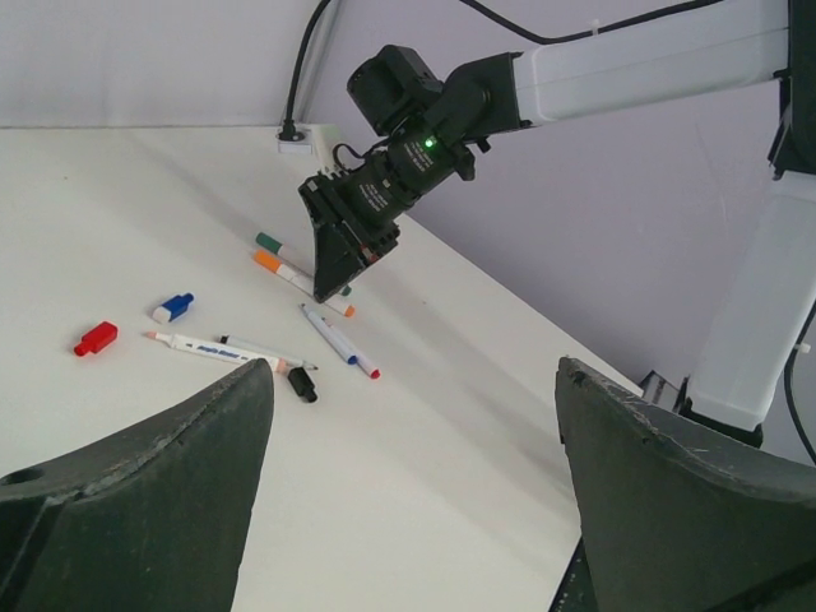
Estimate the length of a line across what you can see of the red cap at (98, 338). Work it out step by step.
Physical size ≈ 3.2 cm
Endpoints: (77, 353), (115, 326)
Size in pixels = sqrt((115 - 77)^2 + (353 - 326)^2) = 47 px
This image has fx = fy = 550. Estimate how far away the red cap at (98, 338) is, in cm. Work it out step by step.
Depth = focal length * physical size / size in pixels = 550 * 3.2 / 47 = 37.4 cm
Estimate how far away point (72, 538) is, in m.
0.064
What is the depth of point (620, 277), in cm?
76.8
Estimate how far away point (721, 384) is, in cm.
41.3
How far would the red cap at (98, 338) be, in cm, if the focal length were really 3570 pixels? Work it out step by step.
Depth = focal length * physical size / size in pixels = 3570 * 3.2 / 47 = 243.1 cm
